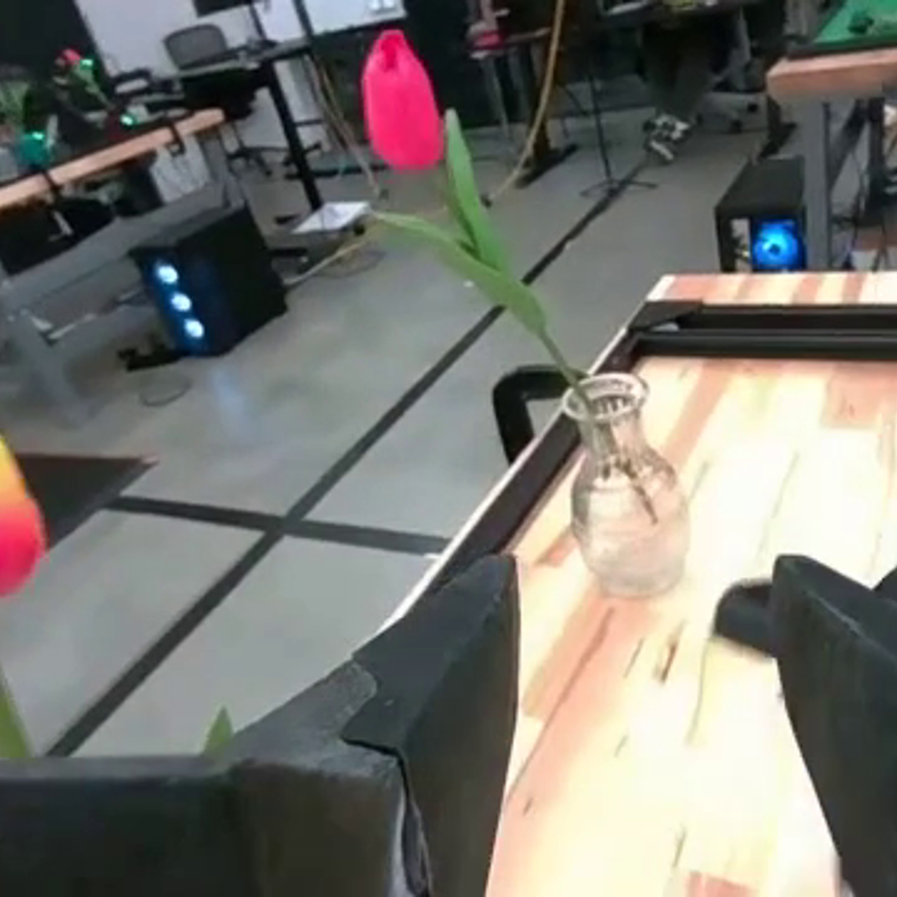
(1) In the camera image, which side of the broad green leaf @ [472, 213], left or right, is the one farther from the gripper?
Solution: Left
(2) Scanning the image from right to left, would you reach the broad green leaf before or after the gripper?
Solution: After
